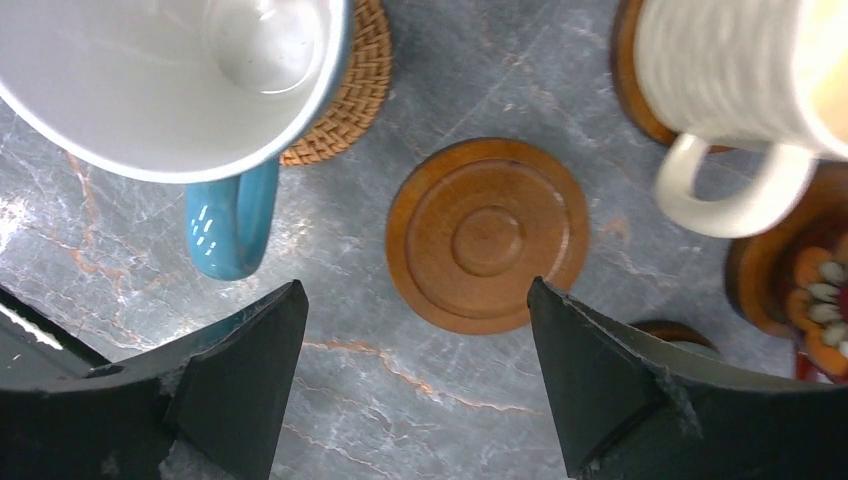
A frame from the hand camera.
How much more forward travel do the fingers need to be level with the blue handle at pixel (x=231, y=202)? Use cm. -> 0.7
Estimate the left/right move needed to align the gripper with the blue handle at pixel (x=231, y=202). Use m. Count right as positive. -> -0.054
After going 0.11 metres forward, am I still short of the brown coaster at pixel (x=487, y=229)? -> no
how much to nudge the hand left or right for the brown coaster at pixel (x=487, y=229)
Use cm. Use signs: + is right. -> 3.6
